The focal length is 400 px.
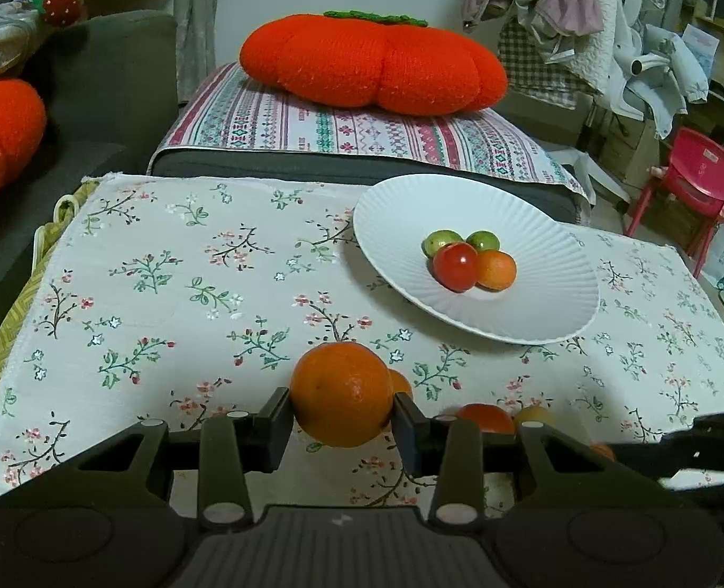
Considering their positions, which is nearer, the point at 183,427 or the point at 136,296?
the point at 183,427

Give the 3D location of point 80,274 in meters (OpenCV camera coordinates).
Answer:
(-0.215, -0.017, 0.248)

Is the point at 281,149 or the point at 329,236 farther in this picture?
the point at 281,149

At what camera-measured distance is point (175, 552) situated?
0.04 metres

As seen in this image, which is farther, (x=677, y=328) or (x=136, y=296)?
(x=677, y=328)

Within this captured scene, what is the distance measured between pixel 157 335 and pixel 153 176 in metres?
0.23

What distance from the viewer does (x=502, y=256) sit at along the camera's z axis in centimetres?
30.6

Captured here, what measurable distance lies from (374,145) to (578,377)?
1.029 ft

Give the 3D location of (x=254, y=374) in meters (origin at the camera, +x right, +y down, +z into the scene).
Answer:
(-0.066, 0.049, 0.233)

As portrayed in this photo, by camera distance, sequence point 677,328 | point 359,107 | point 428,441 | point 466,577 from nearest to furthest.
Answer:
1. point 466,577
2. point 428,441
3. point 677,328
4. point 359,107

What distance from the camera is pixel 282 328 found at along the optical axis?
0.26 metres

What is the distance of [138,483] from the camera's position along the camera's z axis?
0.06 metres

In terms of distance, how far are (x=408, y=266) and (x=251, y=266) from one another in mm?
122

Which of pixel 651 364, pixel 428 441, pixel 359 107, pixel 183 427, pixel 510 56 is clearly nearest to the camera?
pixel 428 441

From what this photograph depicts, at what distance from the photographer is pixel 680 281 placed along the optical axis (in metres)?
0.43

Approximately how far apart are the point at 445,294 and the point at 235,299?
15.5 cm

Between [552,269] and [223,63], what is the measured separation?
1.89 meters

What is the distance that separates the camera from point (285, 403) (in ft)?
0.45

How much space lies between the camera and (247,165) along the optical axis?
0.39 m

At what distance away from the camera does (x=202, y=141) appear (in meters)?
0.37

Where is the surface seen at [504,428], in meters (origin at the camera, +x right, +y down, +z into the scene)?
(0.080, 0.074, 0.200)

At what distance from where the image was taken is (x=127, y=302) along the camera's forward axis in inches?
9.78

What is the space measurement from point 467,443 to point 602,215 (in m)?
1.57
